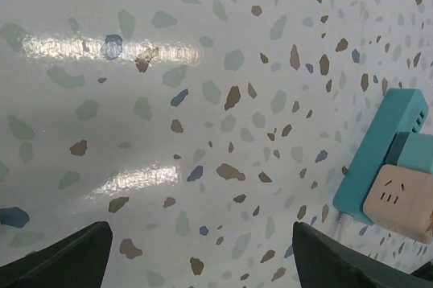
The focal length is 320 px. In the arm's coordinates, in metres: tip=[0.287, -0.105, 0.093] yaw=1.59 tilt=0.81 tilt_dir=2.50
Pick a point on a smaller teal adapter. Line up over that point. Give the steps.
Smaller teal adapter: at (423, 154)
Spot straight below the gripper: (139, 187)
Offset right in the picture ≈ 0.265 m
Offset up in the picture ≈ 0.009 m
Picture right, in the arm's axes = (cos(yaw), sin(yaw)) = (cos(1.59), sin(1.59)) = (-0.019, 1.000)
Picture up, in the arm's axes = (-sin(yaw), cos(yaw)) = (-1.000, -0.019)
Move = offset right · picture right + offset up · picture up = 0.265 · (-0.019, 1.000) + 0.009 · (-1.000, -0.019) = (-0.014, 0.265) m
New position = tip + move = (0.287, -0.105) + (-0.014, 0.265) = (0.273, 0.160) m
Distance to move = √((-0.014)² + 0.265²) = 0.265 m
Lined up to begin with (within 0.02 m)? 0.265 ≥ 0.02, so no
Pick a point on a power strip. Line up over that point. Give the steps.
Power strip: at (377, 154)
Spot straight below the gripper: (139, 187)
Offset right in the picture ≈ 0.257 m
Offset up in the picture ≈ 0.003 m
Picture right, in the arm's axes = (cos(yaw), sin(yaw)) = (cos(1.59), sin(1.59)) = (-0.019, 1.000)
Picture up, in the arm's axes = (-sin(yaw), cos(yaw)) = (-1.000, -0.019)
Move = offset right · picture right + offset up · picture up = 0.257 · (-0.019, 1.000) + 0.003 · (-1.000, -0.019) = (-0.008, 0.257) m
New position = tip + move = (0.287, -0.105) + (-0.008, 0.257) = (0.279, 0.152) m
Distance to move = √((-0.008)² + 0.257²) = 0.257 m
Lined up to begin with (within 0.02 m)? 0.257 ≥ 0.02, so no
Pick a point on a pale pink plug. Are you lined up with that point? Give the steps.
Pale pink plug: at (404, 204)
Spot straight below the gripper: (139, 187)
Offset right in the picture ≈ 0.229 m
Offset up in the picture ≈ -0.035 m
Picture right, in the arm's axes = (cos(yaw), sin(yaw)) = (cos(1.59), sin(1.59)) = (-0.019, 1.000)
Picture up, in the arm's axes = (-sin(yaw), cos(yaw)) = (-1.000, -0.019)
Move = offset right · picture right + offset up · picture up = 0.229 · (-0.019, 1.000) + (-0.035) · (-1.000, -0.019) = (0.031, 0.230) m
New position = tip + move = (0.287, -0.105) + (0.031, 0.230) = (0.318, 0.125) m
Distance to move = √(0.031² + 0.230²) = 0.232 m
Lined up (within 0.02 m)? 0.232 ≥ 0.02, so no
